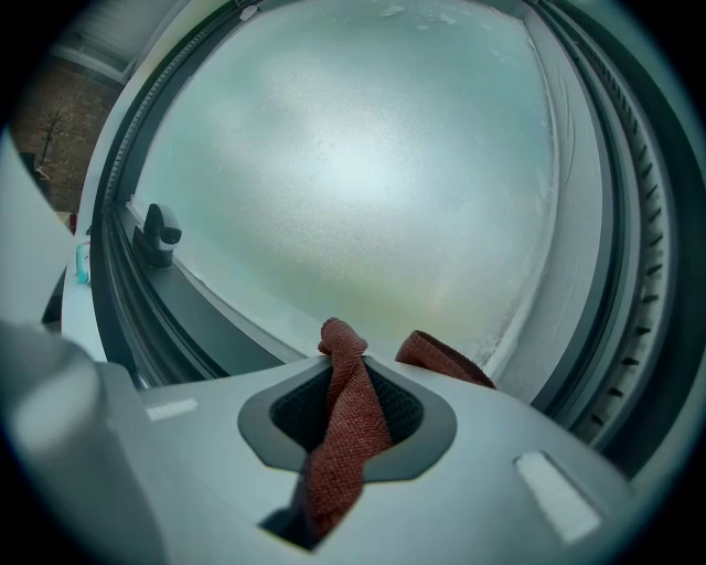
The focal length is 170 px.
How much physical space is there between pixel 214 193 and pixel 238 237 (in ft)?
0.247

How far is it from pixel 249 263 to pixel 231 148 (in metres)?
0.143

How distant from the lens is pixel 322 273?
0.119 meters

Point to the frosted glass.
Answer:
(353, 166)

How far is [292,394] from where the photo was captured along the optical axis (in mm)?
62

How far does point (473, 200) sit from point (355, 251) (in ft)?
0.291

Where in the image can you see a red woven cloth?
[348,425]

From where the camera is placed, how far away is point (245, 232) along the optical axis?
0.440ft

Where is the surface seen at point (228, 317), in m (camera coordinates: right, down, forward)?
(-0.117, 0.038, 0.132)

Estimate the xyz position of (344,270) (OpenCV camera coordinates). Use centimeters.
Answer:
(-0.7, -0.4, 11.6)

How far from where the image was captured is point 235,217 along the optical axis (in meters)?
0.136

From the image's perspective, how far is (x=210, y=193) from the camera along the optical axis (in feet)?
0.478

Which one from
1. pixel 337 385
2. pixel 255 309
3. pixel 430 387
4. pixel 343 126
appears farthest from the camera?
pixel 255 309

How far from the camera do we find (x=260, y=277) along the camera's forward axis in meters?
0.132

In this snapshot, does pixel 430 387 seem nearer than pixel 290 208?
Yes

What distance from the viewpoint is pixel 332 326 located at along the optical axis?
0.352ft

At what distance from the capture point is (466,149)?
0.295ft

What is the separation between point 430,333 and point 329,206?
4.49 inches
